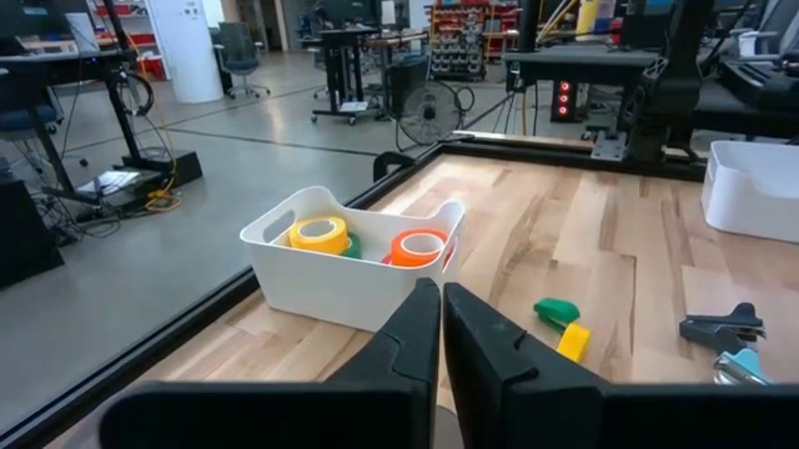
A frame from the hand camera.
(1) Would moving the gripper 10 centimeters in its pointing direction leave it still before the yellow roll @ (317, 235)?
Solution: Yes
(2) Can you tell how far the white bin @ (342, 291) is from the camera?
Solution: Around 35.1 centimeters
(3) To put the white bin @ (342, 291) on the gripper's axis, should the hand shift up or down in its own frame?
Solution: Down
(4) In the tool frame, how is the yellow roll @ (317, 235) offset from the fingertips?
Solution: Left 10.6 centimeters; down 10.5 centimeters; forward 32.0 centimeters
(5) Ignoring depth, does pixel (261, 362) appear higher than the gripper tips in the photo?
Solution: No
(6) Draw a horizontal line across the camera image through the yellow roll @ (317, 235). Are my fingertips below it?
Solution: Yes
